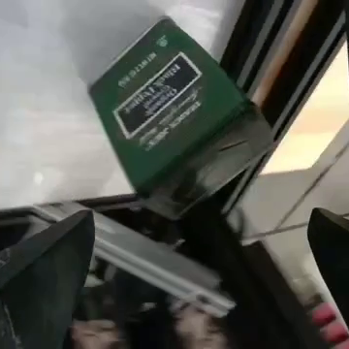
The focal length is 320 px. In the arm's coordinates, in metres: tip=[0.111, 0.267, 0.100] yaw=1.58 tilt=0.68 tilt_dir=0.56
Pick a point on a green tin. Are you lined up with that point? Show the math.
Green tin: pixel (180, 111)
Going straight down, the gripper lands at: (134, 87)
Error right in the image ≈ 0.014 m
Error up in the image ≈ 0.001 m
Image right, in the arm's axes = (cos(yaw), sin(yaw)) = (cos(1.58), sin(1.58)) = (-0.009, 1.000)
Image up, in the arm's axes = (-sin(yaw), cos(yaw)) = (-1.000, -0.009)
Move = error right × image right + error up × image up = 0.014 × (-0.009, 1.000) + 0.001 × (-1.000, -0.009) = (-0.001, 0.014) m
New position = tip + move = (0.111, 0.267) + (-0.001, 0.014) = (0.110, 0.281) m
Length of the move = √((-0.001)² + 0.014²) = 0.014 m
Lined up (within 0.02 m)? 0.014 < 0.02, so yes
